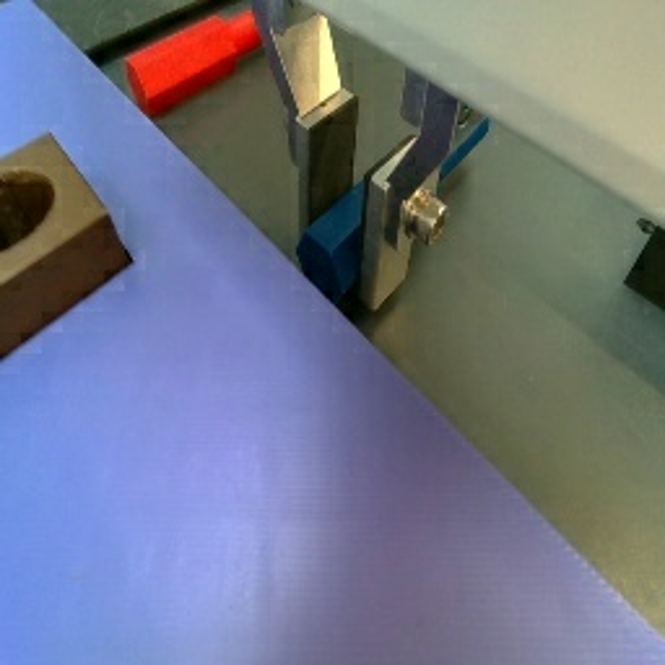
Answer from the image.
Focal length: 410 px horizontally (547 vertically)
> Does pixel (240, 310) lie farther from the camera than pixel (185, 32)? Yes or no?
No.
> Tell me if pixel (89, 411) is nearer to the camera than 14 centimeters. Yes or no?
Yes.
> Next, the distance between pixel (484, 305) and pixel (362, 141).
Around 9.0 centimeters.
